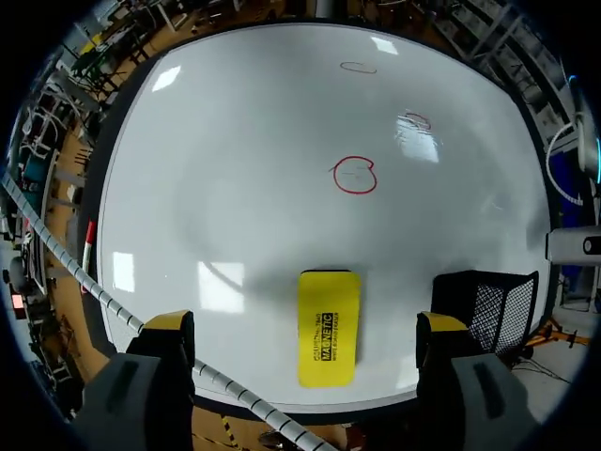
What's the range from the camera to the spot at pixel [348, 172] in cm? 18.0 centimeters
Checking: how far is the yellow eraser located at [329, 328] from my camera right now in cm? 14.3 centimeters
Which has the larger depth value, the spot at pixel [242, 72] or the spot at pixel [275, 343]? the spot at pixel [242, 72]
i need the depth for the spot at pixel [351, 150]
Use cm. 18.2 centimeters
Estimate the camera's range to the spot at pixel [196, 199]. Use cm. 17.9 centimeters
